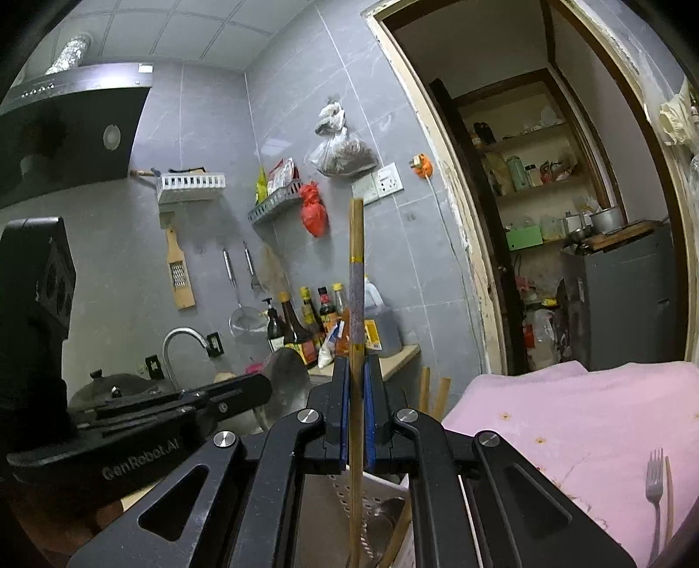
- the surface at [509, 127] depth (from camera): 143.4 centimetres
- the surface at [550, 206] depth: 143.3 centimetres
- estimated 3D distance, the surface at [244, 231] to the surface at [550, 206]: 191.4 centimetres
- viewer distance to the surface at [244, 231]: 101.0 centimetres
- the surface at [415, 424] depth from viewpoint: 7.6 centimetres
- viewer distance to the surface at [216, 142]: 93.3 centimetres
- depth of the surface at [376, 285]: 85.2 centimetres
